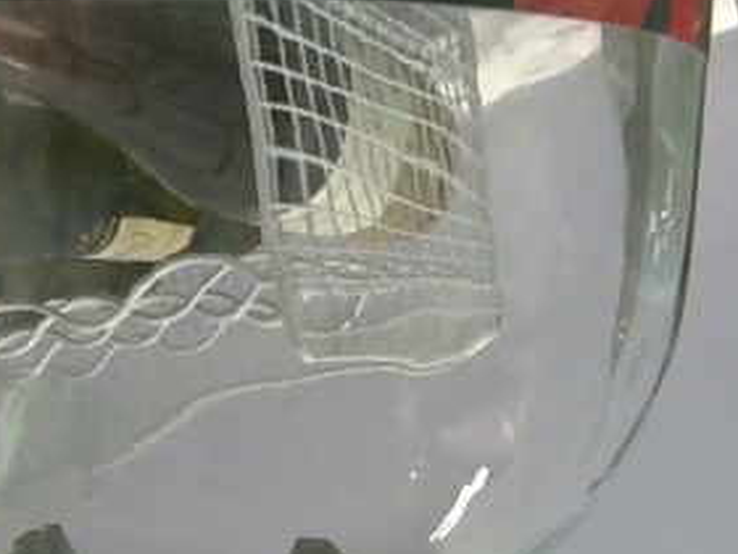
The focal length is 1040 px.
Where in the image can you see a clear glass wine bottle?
(141, 296)

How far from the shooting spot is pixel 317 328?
76 millimetres

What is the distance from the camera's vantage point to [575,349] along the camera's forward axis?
0.089m

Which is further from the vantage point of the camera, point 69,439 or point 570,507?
point 570,507

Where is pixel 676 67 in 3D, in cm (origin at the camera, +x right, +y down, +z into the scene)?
(2.4, -1.6, 8.8)

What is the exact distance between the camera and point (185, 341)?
73 millimetres

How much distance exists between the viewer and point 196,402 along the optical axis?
7.5 centimetres

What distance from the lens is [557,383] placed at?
89mm

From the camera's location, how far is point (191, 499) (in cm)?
7.6

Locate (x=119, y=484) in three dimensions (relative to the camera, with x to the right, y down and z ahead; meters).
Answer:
(-0.018, 0.015, 0.074)

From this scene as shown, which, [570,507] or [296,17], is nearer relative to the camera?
[296,17]

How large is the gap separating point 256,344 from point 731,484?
1.966 feet

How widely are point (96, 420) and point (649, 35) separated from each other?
51 mm

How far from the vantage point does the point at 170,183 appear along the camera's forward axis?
0.070 metres

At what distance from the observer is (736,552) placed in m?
0.617

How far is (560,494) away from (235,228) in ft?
0.137

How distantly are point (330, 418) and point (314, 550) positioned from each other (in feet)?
0.038
